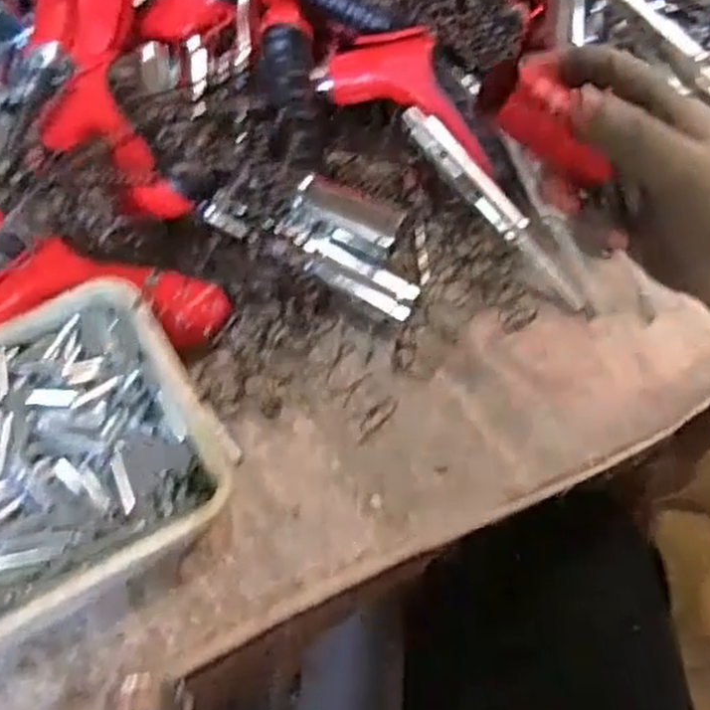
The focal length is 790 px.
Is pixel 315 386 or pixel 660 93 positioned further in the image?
pixel 315 386

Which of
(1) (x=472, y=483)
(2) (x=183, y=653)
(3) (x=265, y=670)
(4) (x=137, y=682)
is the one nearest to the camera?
(4) (x=137, y=682)

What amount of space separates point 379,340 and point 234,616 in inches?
6.13

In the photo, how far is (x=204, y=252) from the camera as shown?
0.464 meters

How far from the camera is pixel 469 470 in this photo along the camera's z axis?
40.8cm

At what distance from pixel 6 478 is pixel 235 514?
10.3 cm

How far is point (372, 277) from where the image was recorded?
1.417 ft

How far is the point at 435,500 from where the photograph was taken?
15.77 inches

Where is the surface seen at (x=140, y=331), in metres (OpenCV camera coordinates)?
(-0.106, -0.013, 0.398)

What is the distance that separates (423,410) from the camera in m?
0.428

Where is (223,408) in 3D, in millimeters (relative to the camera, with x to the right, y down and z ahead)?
(-67, 26, 417)

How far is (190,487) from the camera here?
377 millimetres

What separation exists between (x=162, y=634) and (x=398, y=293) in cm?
19.9

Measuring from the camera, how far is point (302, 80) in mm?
467

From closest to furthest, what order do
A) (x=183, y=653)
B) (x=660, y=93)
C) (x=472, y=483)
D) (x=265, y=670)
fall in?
(x=660, y=93)
(x=183, y=653)
(x=472, y=483)
(x=265, y=670)

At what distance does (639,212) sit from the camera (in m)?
0.350

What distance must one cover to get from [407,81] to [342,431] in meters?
0.213

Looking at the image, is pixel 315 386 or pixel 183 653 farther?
pixel 315 386

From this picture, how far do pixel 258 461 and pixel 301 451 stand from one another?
0.88 inches

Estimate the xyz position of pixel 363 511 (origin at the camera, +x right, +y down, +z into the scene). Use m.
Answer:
(0.005, 0.074, 0.397)

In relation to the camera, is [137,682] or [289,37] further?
[289,37]

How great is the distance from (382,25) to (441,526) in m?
0.304

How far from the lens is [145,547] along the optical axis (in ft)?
1.118
